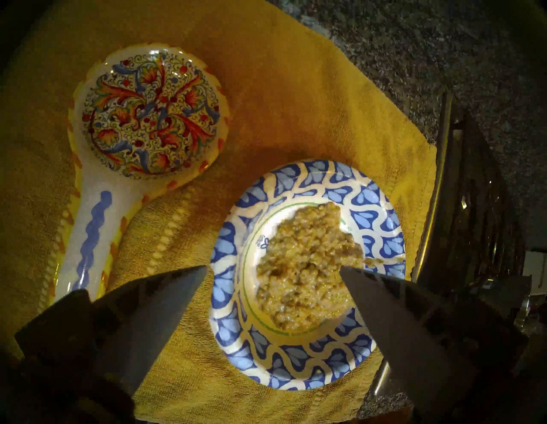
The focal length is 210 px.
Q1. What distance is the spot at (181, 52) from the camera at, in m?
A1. about 0.134 m

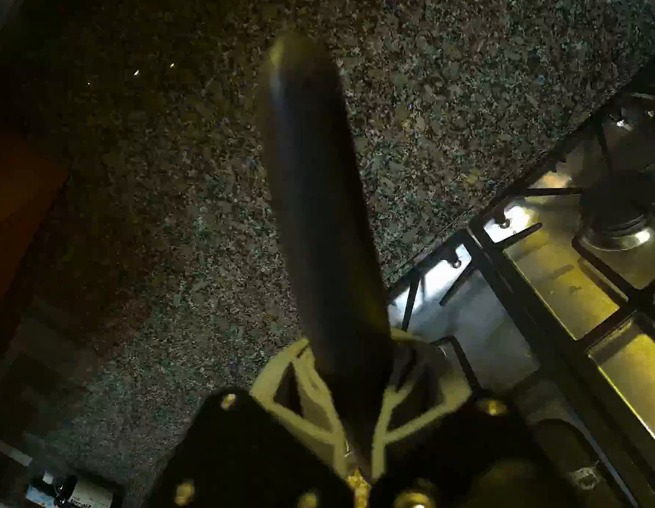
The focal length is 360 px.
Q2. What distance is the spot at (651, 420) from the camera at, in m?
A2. about 0.223 m

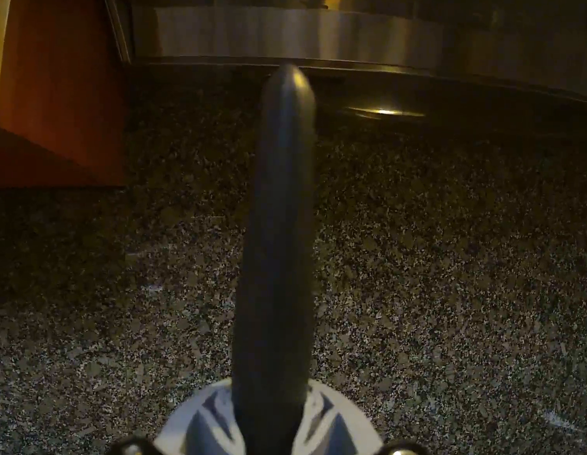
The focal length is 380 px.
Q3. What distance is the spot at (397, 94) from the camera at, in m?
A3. about 0.523 m

